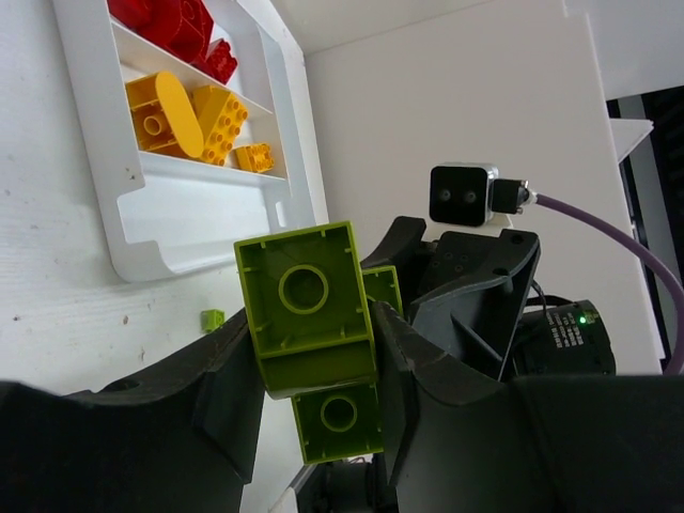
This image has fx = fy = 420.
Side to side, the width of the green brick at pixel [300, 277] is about 3.3 cm.
